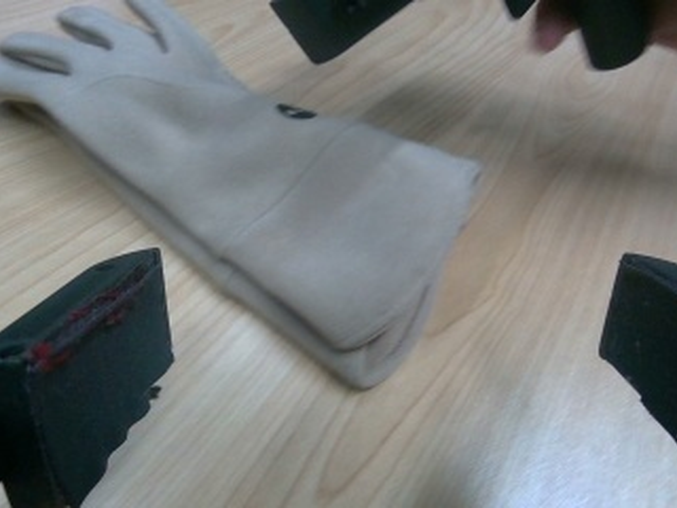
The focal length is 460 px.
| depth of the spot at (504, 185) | 21 cm |
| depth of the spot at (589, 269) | 18 cm |
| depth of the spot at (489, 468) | 12 cm |
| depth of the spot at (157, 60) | 19 cm |
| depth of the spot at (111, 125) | 17 cm |
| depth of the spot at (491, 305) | 16 cm |
